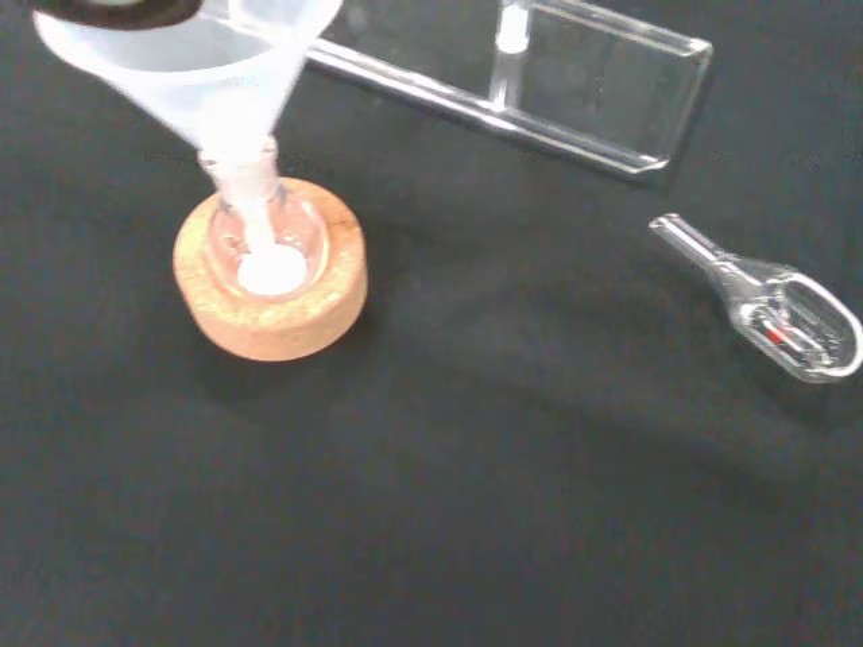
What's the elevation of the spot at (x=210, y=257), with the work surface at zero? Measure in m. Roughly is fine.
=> ~0.03m
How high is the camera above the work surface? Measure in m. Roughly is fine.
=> ~0.32m
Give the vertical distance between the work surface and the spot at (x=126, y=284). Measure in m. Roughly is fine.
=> ~0.00m
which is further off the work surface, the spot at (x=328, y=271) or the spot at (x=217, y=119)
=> The spot at (x=217, y=119)
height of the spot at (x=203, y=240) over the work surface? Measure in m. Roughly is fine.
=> ~0.03m
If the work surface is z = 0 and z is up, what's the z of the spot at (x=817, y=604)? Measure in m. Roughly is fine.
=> ~0.00m
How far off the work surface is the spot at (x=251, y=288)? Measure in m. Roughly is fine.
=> ~0.03m
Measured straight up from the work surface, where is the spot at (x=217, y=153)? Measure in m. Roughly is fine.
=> ~0.10m
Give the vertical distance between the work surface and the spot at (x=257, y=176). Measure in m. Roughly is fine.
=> ~0.08m
